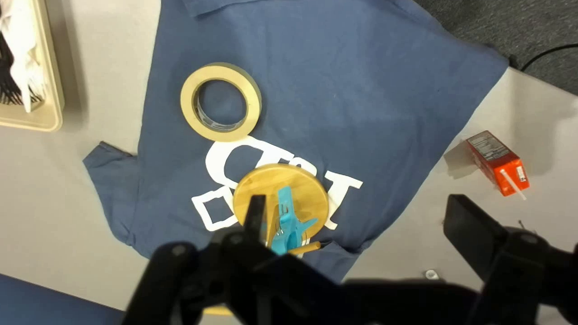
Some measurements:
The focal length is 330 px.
estimated depth of the white-lettered blue cloth T-shirt at pixel (316, 99):
47.8 centimeters.
the boxy red carton at pixel (497, 163) → the white-lettered blue cloth T-shirt at pixel (316, 99) length:
24.7 centimeters.
the round cream tape roll at pixel (221, 71) physical width:
11.9 centimeters.
the boxy red carton at pixel (497, 163) depth (from camera):
41.0 centimeters.
